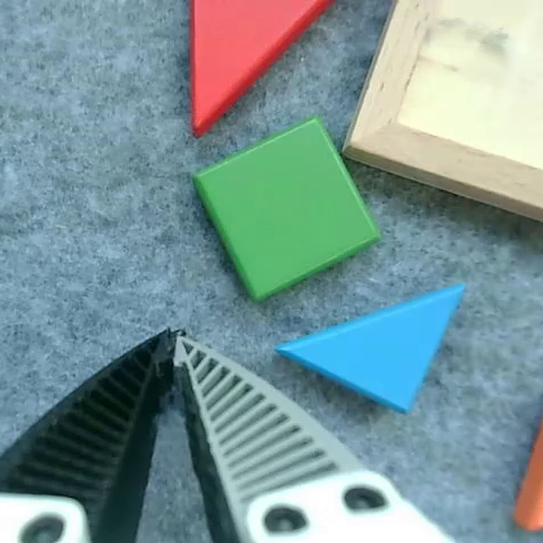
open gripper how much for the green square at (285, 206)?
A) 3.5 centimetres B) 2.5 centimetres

A)

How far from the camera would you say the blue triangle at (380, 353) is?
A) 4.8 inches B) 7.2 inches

A)

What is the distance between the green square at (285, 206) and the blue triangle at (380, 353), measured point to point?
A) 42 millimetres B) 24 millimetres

A)

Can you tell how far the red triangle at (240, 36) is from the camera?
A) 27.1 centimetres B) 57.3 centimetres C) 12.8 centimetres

C)

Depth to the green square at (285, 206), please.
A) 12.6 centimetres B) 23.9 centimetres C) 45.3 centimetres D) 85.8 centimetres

A)

